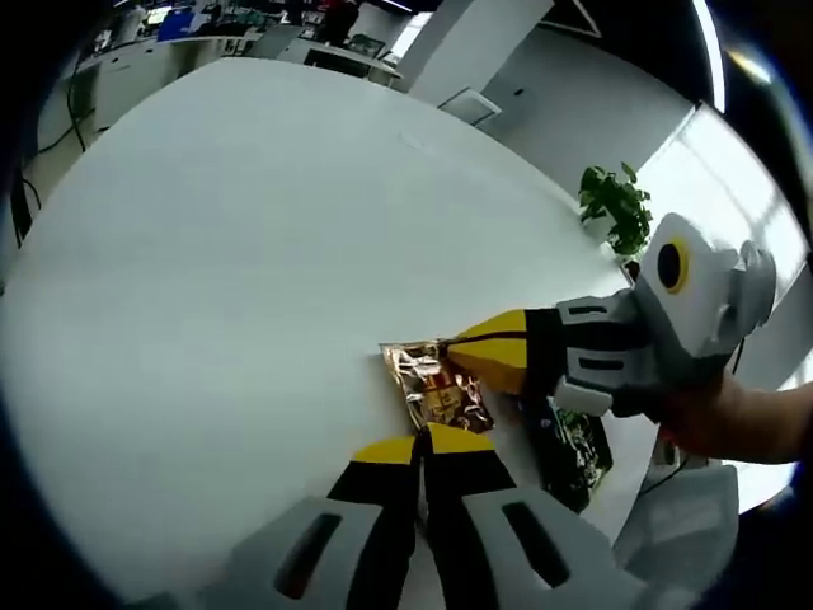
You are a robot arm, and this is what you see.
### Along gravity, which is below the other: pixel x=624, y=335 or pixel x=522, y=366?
pixel x=522, y=366

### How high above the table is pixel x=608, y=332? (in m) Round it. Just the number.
0.08

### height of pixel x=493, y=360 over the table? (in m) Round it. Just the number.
0.03

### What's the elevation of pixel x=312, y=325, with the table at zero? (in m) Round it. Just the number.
0.00

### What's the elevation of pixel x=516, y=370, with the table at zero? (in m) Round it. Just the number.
0.04

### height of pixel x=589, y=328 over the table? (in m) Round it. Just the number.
0.07

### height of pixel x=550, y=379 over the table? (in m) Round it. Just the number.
0.05

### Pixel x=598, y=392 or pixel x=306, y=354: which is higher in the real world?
pixel x=598, y=392

